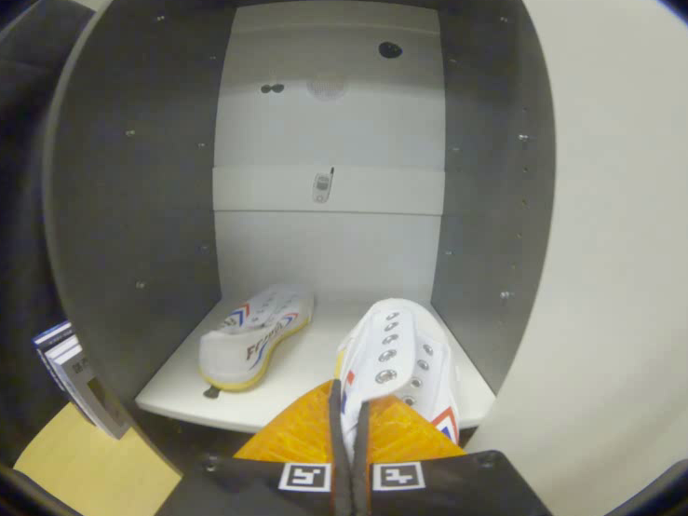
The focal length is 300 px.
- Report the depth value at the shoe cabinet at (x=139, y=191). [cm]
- 24.2 cm.
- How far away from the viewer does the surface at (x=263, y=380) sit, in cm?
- 27.0 cm.
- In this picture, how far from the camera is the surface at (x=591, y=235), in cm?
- 13.8 cm.
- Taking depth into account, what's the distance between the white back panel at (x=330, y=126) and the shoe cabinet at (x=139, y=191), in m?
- 0.280 m.
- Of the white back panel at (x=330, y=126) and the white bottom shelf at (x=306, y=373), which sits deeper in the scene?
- The white back panel.
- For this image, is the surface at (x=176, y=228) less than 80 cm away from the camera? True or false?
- True.
